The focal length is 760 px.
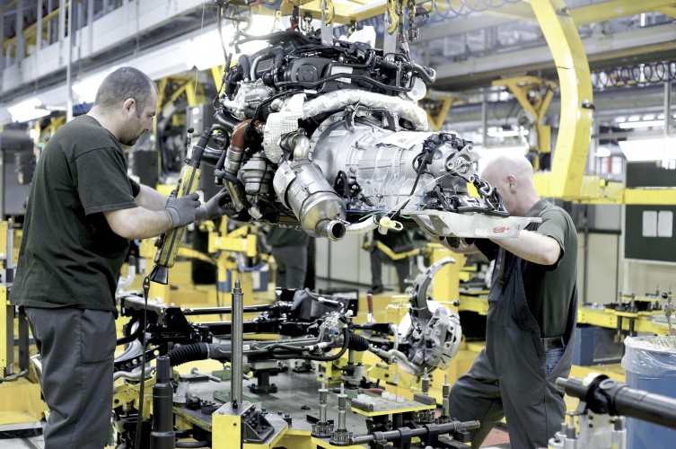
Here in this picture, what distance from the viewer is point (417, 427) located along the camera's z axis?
3.29m

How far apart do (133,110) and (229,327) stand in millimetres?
1470

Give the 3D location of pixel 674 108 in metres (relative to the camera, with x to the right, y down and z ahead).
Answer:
(4.97, -1.72, 11.30)

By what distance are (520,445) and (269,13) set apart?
2525 mm

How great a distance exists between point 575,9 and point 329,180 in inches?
219

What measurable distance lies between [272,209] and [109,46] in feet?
19.4

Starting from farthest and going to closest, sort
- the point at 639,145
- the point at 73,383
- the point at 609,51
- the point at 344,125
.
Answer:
the point at 609,51 > the point at 639,145 > the point at 344,125 > the point at 73,383

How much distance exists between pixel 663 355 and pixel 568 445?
2.12m

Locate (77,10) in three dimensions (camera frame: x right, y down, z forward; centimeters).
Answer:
(-338, -278, 991)

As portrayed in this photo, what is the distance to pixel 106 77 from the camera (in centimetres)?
303

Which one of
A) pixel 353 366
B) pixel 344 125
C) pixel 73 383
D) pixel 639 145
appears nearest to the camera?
pixel 73 383

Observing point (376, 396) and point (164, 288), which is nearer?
point (376, 396)

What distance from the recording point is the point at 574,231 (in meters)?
3.48

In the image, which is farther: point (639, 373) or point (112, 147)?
point (639, 373)

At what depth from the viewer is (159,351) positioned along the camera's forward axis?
3.79 m

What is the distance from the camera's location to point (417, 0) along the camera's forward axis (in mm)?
4008

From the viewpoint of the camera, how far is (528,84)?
34.4 feet

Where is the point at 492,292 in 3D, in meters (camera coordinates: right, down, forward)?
(0.73, 0.32, 3.62)

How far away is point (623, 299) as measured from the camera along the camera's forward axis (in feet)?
22.7

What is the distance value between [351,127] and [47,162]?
1237 millimetres

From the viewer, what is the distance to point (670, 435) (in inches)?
135

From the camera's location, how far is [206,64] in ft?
18.4

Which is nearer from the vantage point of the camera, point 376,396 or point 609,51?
point 376,396
